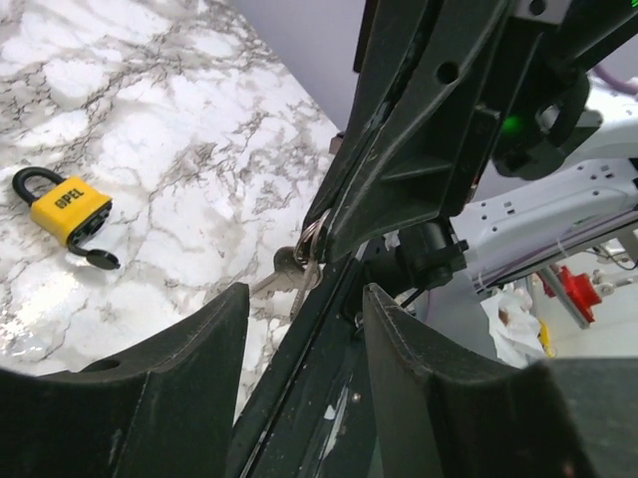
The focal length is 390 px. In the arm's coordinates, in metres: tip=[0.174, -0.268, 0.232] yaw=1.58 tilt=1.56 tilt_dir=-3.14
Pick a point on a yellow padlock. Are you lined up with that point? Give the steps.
Yellow padlock: at (62, 205)
Going straight down, the gripper lands at: (304, 292)
Error right in the image ≈ -0.089 m
Error up in the image ≈ 0.128 m
Image right, in the arm's axes = (cos(yaw), sin(yaw)) = (cos(1.58), sin(1.58)) = (-0.009, 1.000)
Image up, in the arm's axes = (-sin(yaw), cos(yaw)) = (-1.000, -0.009)
Move = error right · image right + error up · image up = -0.089 · (-0.009, 1.000) + 0.128 · (-1.000, -0.009) = (-0.127, -0.090) m
Goal = tip + move = (0.174, -0.268) + (-0.127, -0.090) = (0.047, -0.358) m
Length of the move = √((-0.127)² + (-0.090)²) = 0.156 m
Lined up (within 0.02 m)? 0.156 ≥ 0.02, so no
